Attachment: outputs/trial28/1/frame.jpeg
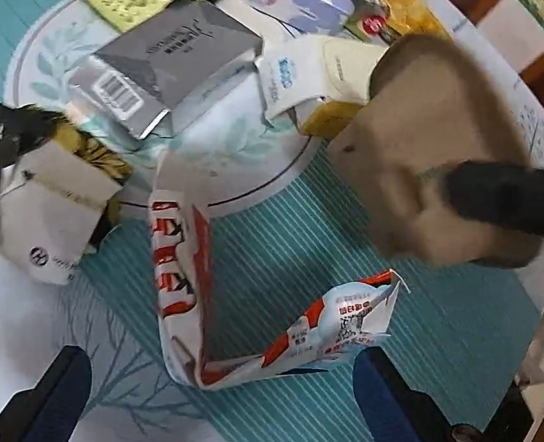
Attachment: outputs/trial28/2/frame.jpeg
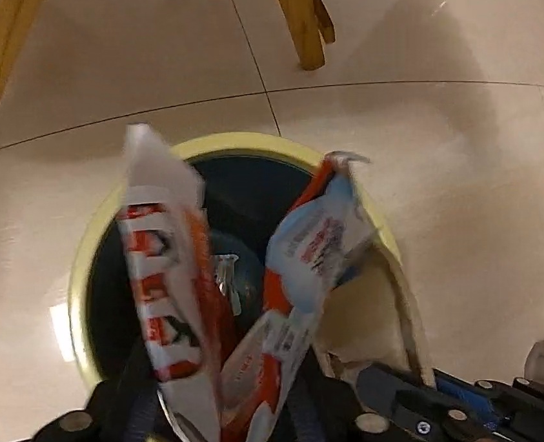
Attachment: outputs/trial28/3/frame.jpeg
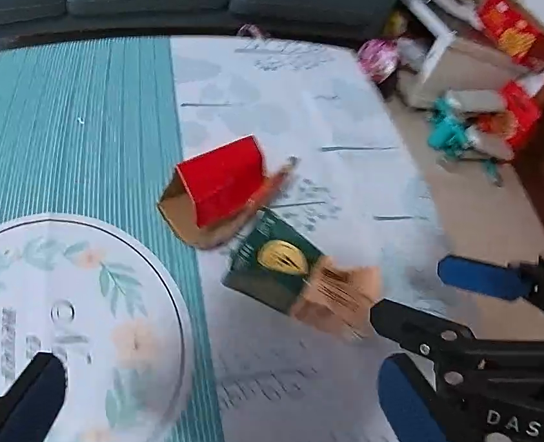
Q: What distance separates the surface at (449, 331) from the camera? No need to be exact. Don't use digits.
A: Six inches.
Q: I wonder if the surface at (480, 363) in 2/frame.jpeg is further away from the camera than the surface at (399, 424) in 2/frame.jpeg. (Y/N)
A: Y.
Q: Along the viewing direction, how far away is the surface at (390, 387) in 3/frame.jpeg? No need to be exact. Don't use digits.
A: Four inches.
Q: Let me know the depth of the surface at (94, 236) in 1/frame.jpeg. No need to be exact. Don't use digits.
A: Six inches.
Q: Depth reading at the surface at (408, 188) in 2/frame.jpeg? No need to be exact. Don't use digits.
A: Twenty-four inches.
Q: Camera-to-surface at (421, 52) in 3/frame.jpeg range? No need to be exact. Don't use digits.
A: Sixty-one inches.
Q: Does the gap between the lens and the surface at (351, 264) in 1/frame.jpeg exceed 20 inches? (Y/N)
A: N.
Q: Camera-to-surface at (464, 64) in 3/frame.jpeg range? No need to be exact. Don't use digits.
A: Fifty-five inches.
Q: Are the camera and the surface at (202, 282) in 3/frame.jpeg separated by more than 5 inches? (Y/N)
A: Y.
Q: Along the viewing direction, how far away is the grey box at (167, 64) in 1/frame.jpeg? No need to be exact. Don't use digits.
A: Eight inches.
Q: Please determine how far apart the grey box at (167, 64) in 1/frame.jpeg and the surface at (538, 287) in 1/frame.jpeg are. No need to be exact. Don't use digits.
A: Thirteen inches.
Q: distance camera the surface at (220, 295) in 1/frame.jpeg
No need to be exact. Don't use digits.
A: Seven inches.
